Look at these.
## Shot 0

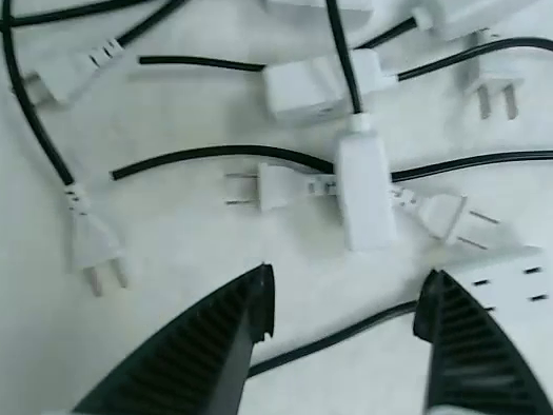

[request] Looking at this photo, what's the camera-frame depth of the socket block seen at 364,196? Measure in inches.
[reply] 7.9 inches.
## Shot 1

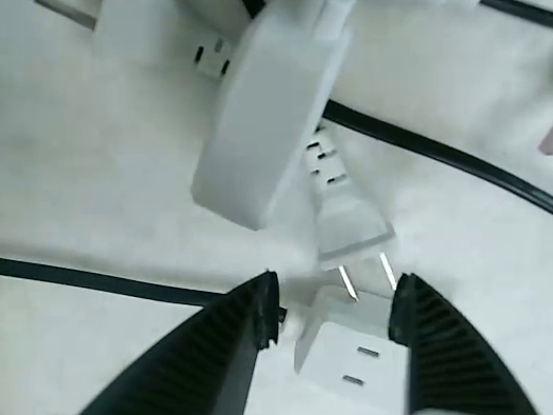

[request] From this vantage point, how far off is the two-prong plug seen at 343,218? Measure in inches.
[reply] 5.9 inches.
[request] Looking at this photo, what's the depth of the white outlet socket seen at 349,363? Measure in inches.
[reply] 6.0 inches.
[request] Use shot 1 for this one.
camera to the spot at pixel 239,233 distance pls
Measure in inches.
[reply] 6.1 inches.
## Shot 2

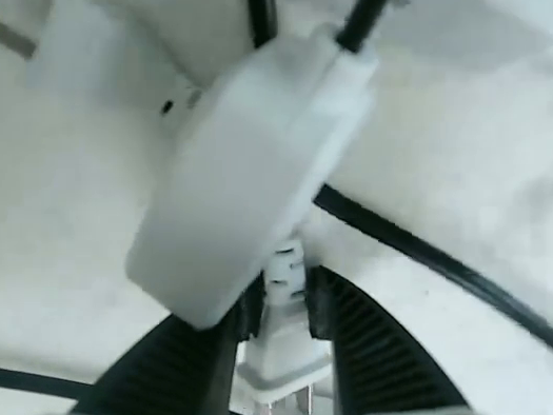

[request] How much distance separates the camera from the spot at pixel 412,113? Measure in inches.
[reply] 3.9 inches.
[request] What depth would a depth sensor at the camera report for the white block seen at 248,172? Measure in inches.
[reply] 3.4 inches.
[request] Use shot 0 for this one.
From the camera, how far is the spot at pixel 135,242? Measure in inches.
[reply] 9.1 inches.
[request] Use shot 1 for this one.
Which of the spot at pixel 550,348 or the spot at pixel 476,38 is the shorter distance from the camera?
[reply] The spot at pixel 476,38.
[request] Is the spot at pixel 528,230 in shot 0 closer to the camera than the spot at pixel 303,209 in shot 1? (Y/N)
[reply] N.
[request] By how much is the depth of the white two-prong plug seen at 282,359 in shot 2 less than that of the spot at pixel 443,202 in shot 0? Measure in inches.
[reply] 3.8 inches.
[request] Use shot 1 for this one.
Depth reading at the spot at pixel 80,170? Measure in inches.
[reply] 5.7 inches.
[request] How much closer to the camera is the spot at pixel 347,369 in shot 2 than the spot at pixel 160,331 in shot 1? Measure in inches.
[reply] 3.1 inches.
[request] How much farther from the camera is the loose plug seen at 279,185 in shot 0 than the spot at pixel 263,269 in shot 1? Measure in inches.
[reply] 2.4 inches.
